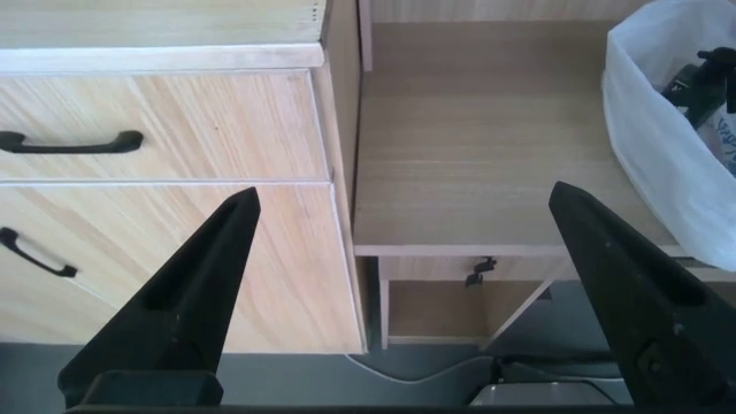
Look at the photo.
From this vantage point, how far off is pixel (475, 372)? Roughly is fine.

1.01 m

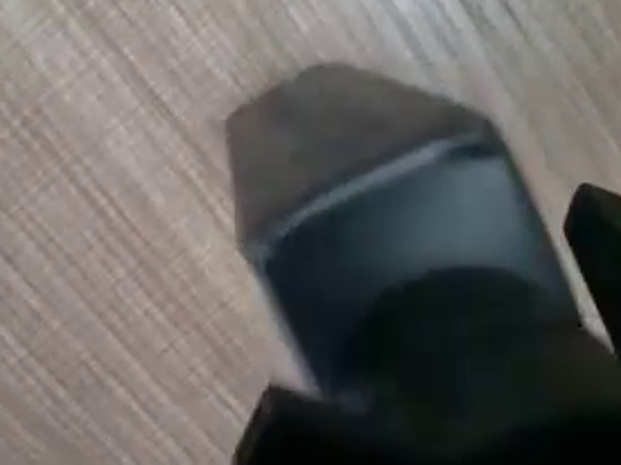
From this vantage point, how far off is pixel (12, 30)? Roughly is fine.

0.15 m

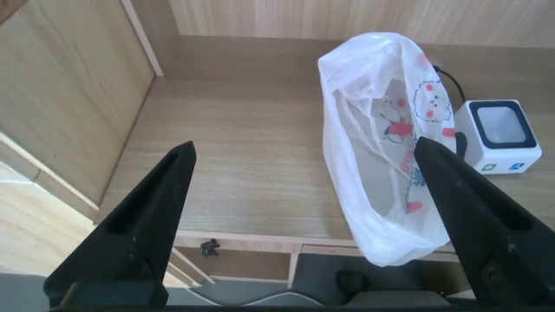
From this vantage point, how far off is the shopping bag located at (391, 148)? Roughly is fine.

0.48 m

